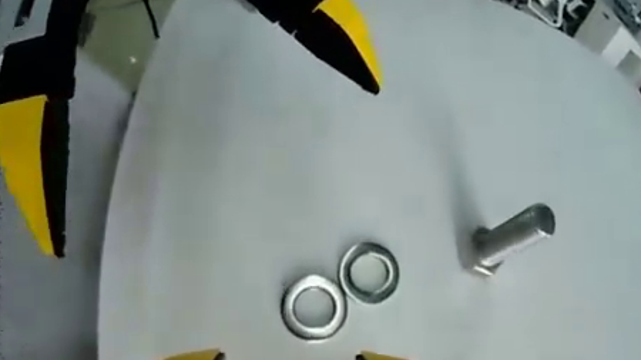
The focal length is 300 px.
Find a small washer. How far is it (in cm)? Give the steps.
Position in the image: (316, 282)
Edge pixels: (282, 308), (346, 308)
Size in the image = 346 - 282 = 64 px
Physical size ≈ 3.4 cm
Distance = focal length × physical size / size in the image = 300 × 3.4 / 64 = 15.9 cm
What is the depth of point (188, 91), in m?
0.211
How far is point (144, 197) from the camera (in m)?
0.182
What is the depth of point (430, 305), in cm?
15.4
